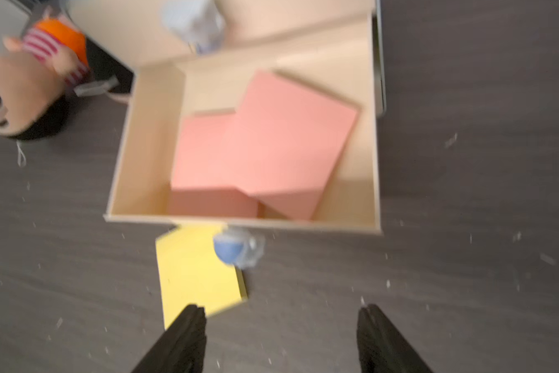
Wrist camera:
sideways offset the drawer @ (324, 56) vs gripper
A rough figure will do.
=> Roughly 2 cm to the right.
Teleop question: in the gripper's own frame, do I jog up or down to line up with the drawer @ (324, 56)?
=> Move up.
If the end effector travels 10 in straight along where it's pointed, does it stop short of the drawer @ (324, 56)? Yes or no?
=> no
